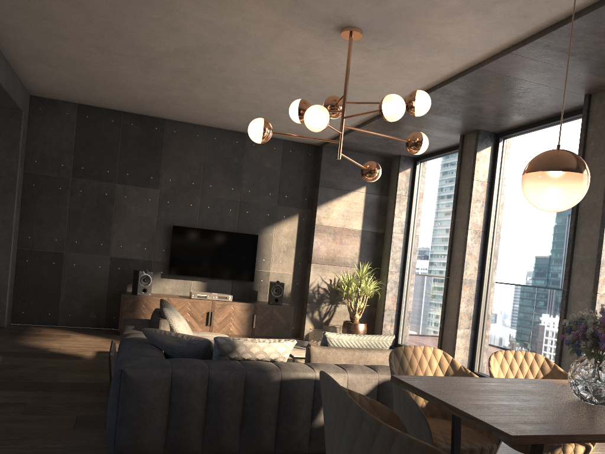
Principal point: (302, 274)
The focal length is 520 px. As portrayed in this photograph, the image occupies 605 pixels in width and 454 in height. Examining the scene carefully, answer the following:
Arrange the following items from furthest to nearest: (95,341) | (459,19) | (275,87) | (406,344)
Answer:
(406,344)
(95,341)
(275,87)
(459,19)

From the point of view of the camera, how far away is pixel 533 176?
1.96m

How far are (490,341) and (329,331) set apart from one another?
2125 mm

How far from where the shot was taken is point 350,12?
12.4 feet

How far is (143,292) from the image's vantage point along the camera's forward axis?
7045 mm

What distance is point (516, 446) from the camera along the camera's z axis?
2638 mm

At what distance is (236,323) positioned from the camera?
741 centimetres

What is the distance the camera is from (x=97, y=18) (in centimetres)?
432

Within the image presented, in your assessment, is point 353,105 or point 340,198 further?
point 340,198

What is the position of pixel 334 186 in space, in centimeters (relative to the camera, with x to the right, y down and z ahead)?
(50, -137, 811)

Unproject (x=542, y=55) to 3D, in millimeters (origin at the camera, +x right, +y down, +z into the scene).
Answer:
(1869, -1707, 4070)

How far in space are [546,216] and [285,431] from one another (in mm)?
3955

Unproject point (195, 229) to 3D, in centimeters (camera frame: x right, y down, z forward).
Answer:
(-155, -66, 759)

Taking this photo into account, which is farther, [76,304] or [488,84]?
[76,304]

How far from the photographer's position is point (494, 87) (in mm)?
4831

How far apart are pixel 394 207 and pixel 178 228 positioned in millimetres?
3291

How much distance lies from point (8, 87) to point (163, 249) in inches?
109

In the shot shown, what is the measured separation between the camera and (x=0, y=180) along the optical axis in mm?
6591

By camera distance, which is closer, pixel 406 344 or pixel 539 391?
pixel 539 391

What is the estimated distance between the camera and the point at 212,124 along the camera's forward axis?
24.7 feet

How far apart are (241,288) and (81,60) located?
12.4 feet

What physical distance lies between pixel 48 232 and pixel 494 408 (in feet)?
22.0

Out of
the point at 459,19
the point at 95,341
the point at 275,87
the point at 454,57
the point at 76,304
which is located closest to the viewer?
the point at 459,19
